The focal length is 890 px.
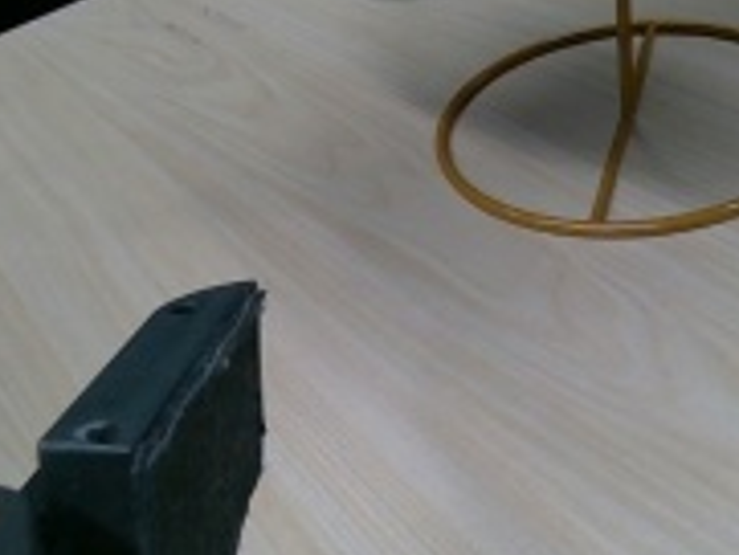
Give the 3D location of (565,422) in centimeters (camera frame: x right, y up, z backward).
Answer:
(5.6, -4.1, -24.9)

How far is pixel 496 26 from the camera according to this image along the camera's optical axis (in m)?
0.447

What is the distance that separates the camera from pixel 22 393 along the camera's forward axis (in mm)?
316

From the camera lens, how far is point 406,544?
0.231 m

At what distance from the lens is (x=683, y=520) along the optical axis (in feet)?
0.710

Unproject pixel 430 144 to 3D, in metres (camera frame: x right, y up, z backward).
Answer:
(0.027, 0.056, -0.377)

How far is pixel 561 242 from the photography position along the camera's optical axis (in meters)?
0.308

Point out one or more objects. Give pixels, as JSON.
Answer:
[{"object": "ring", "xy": [638, 124]}]

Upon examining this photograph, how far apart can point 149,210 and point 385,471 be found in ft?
0.624

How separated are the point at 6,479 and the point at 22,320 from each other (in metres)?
0.082

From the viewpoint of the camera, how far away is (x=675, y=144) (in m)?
0.334

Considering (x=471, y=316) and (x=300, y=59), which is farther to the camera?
(x=300, y=59)

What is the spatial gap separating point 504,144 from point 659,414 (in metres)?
0.154

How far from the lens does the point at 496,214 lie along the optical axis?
0.327 metres

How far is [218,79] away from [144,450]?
42.7cm

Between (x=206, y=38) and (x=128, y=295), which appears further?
(x=206, y=38)

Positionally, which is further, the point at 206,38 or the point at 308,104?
the point at 206,38

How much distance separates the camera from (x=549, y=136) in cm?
36.0
